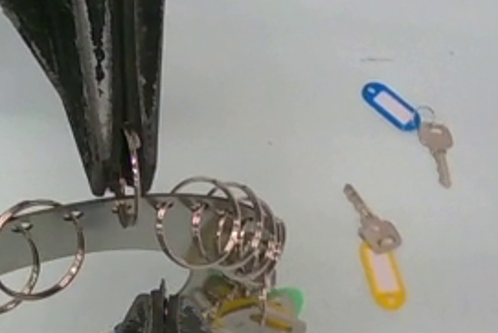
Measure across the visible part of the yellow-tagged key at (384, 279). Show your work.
Real span: about 3.6 cm
Edges: (377, 254), (393, 309)
Span in pixels = sqrt((393 - 377)^2 + (309 - 254)^2) = 57 px
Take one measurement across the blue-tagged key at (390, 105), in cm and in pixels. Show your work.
Real span: about 4.9 cm
Edges: (365, 85), (418, 127)
Span in pixels = sqrt((418 - 365)^2 + (127 - 85)^2) = 68 px
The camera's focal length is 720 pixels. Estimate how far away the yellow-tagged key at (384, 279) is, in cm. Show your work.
Distance from the camera = focal length * real span / span in pixels = 720 * 3.6 / 57 = 45.5 cm
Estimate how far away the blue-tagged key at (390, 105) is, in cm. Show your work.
Distance from the camera = focal length * real span / span in pixels = 720 * 4.9 / 68 = 51.9 cm
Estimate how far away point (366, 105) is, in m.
0.52
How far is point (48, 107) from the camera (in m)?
0.47
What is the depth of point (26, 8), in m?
0.18
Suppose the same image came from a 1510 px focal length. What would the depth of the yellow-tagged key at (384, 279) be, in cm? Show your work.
Distance from the camera = focal length * real span / span in pixels = 1510 * 3.6 / 57 = 95.4 cm
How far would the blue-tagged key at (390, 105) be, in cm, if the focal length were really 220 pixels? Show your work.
Distance from the camera = focal length * real span / span in pixels = 220 * 4.9 / 68 = 15.9 cm
